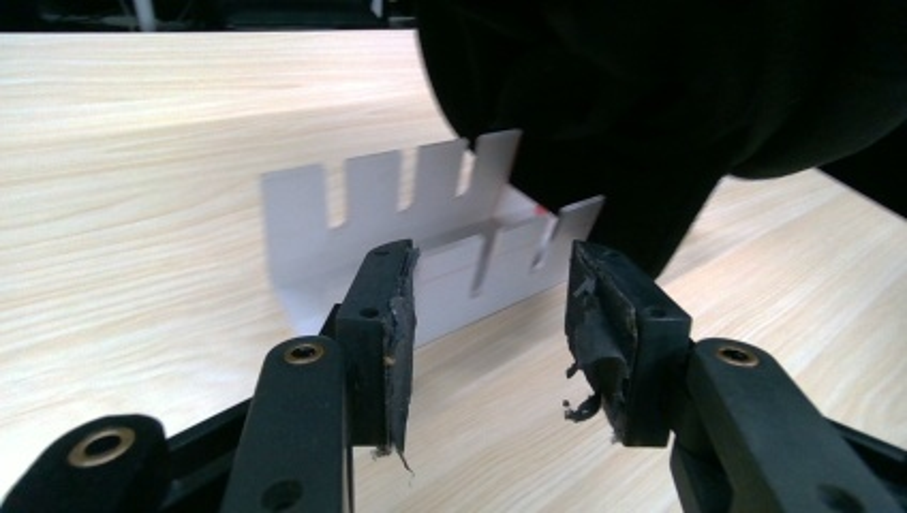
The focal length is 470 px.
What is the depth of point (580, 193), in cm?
24.1
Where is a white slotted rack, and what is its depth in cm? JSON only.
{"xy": [375, 229], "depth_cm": 24.2}
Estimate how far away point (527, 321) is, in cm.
25.2
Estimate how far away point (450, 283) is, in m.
0.20
